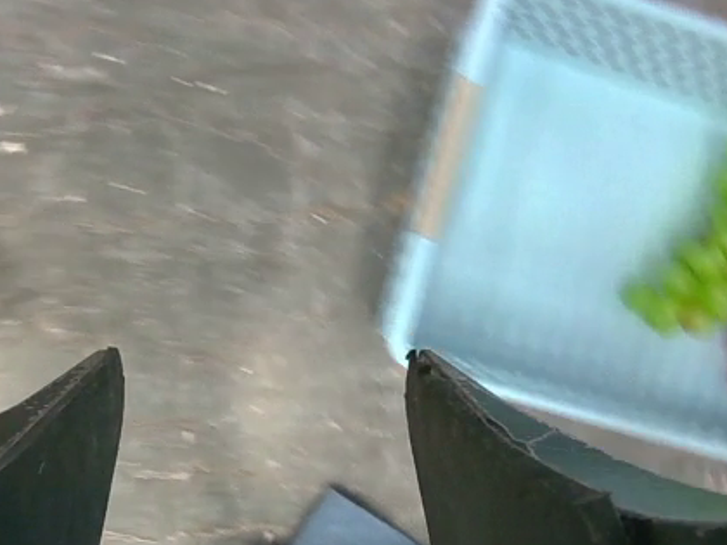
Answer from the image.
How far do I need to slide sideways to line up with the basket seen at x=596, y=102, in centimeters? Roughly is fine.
right 20
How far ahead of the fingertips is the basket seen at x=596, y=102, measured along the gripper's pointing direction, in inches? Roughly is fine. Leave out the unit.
10
